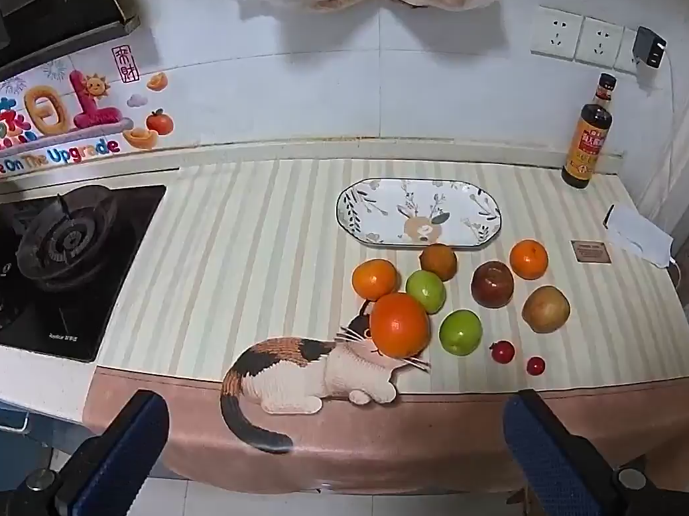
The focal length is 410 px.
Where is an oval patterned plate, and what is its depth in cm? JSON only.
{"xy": [418, 212], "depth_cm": 68.5}
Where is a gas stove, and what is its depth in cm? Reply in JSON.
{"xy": [46, 261], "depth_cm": 66.0}
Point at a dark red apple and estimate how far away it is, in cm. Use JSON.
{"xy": [491, 284], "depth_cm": 54.1}
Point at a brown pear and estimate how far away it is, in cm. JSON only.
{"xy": [547, 309], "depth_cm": 50.7}
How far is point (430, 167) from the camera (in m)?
0.771
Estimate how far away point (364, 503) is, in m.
1.086
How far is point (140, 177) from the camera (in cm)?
82.0
